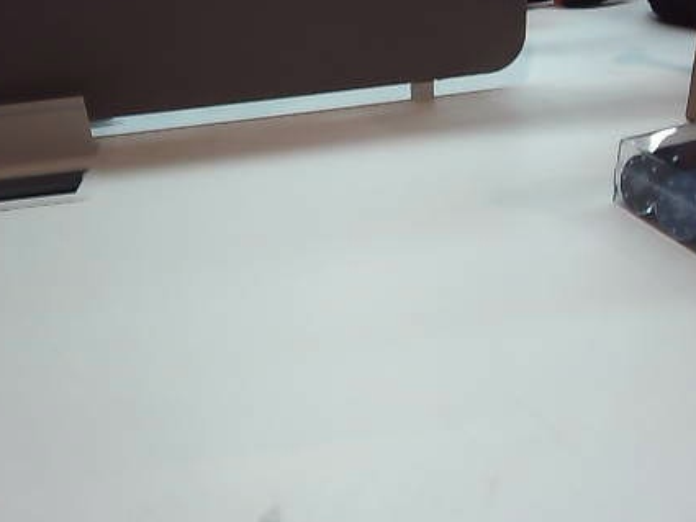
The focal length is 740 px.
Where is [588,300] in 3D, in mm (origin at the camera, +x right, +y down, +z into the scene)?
(135, 22, 418)

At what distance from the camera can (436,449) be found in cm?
32.8

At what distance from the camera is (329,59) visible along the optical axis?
27.92 inches

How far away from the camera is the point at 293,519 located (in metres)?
0.301

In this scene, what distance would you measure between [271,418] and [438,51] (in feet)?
1.543

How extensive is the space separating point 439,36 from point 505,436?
477 millimetres

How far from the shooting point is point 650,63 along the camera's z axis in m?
0.788

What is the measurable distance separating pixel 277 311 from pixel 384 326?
66mm

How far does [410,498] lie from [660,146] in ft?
1.014

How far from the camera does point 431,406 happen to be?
0.353 m

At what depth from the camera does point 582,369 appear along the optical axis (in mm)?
367

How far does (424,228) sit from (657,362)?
0.191m

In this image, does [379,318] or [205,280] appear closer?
[379,318]

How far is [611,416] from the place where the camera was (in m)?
0.336

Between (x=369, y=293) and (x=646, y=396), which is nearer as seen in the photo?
(x=646, y=396)

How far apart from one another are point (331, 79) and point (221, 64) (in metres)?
0.104

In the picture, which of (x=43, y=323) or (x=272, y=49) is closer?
(x=43, y=323)

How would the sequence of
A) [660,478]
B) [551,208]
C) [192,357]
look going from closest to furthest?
[660,478] → [192,357] → [551,208]

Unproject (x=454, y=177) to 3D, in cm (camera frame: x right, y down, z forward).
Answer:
(8.3, -6.5, 58.1)

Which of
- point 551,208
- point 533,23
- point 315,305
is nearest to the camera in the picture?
point 315,305

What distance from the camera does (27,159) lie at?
2.281 ft

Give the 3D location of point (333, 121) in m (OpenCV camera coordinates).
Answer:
(-0.014, -0.134, 0.718)

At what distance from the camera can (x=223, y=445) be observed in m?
0.342
